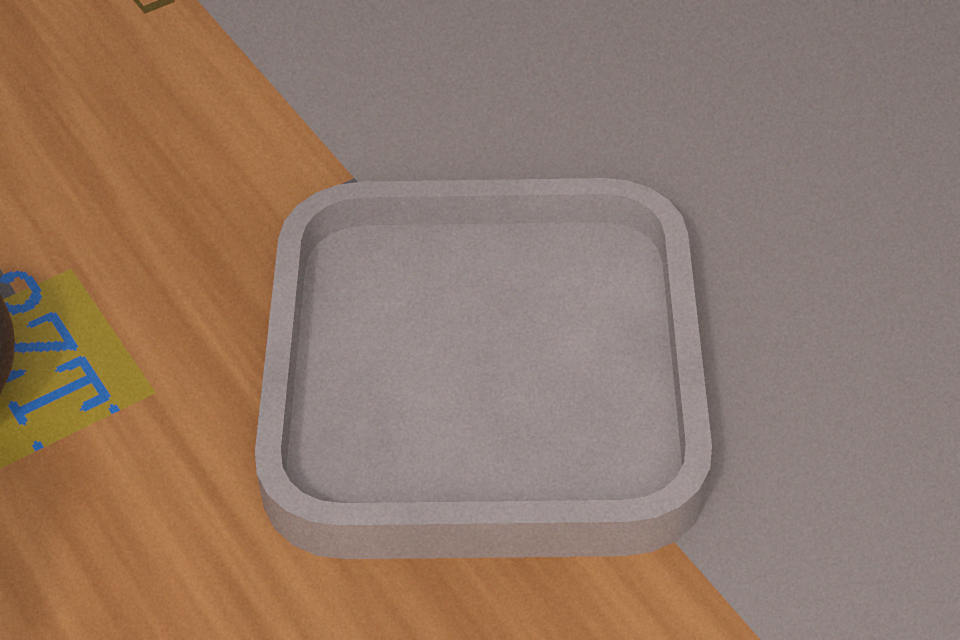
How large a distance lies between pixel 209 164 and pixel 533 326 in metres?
0.102

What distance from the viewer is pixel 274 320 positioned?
38.2 centimetres

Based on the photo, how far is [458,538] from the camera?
1.143 feet

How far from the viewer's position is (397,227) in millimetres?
414

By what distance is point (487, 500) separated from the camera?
360mm

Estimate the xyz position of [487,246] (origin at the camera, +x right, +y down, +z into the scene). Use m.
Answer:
(0.002, -0.018, 0.409)

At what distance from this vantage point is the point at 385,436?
37.2 centimetres

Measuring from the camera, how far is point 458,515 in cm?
34.6

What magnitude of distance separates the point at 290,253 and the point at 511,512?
0.090 m

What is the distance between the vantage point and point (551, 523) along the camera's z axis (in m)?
0.344

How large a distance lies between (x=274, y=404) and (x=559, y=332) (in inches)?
2.74

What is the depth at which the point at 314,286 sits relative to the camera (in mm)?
402

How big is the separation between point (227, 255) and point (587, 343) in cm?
9.3

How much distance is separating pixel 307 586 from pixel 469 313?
0.262 feet

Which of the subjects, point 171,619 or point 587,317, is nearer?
point 171,619

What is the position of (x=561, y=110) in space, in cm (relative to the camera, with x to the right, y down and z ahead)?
(2.2, -5.6, 44.6)

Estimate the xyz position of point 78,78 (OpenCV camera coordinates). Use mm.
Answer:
(-109, -66, 458)

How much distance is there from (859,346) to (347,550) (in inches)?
5.08

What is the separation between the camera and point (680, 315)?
1.248 feet

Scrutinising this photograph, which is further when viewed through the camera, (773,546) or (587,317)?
(587,317)
